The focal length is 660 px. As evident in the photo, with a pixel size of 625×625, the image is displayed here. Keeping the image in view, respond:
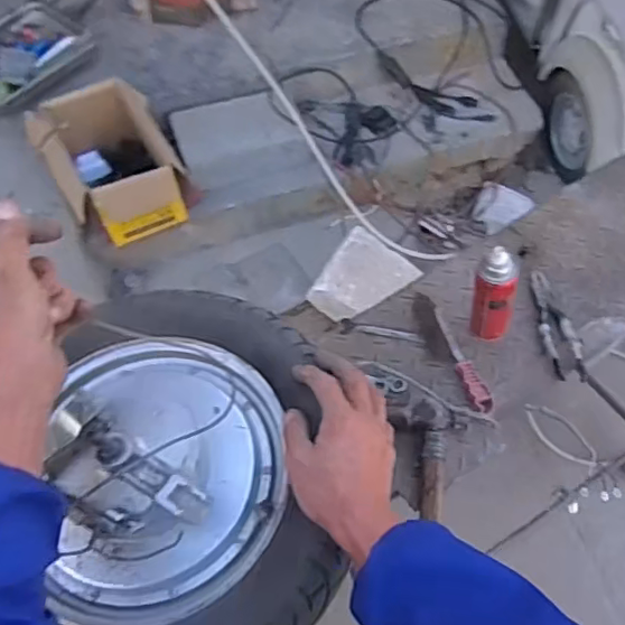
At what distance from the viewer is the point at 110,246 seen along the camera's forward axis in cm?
189.7

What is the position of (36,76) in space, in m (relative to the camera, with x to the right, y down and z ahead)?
(-0.695, -0.593, 1.909)

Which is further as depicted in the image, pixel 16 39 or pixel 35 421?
pixel 16 39

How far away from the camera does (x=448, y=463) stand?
0.925 meters

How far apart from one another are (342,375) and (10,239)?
11.03 inches

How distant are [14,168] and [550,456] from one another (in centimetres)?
166.8

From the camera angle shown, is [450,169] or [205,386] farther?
[450,169]

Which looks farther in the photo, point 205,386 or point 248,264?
point 248,264

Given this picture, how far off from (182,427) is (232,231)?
1.392 m

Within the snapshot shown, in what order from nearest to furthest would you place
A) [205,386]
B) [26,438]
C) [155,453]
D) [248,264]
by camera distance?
[26,438] < [155,453] < [205,386] < [248,264]

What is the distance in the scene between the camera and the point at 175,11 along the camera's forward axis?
6.835ft

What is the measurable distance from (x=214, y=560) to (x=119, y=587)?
0.088 m

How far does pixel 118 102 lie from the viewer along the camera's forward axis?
74.67 inches

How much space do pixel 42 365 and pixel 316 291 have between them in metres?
1.231

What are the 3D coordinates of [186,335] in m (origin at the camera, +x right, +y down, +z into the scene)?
(-0.116, 0.029, 0.663)

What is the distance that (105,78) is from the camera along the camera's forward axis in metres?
1.899

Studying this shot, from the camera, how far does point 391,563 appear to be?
0.452 meters

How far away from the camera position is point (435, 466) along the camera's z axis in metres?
0.875

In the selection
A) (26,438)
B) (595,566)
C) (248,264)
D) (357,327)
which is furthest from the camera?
(248,264)

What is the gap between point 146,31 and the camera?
2143 millimetres

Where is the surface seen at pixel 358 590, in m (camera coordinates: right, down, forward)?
(0.036, 0.206, 0.459)

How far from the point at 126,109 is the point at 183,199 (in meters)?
0.289

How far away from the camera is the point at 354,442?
0.537 meters
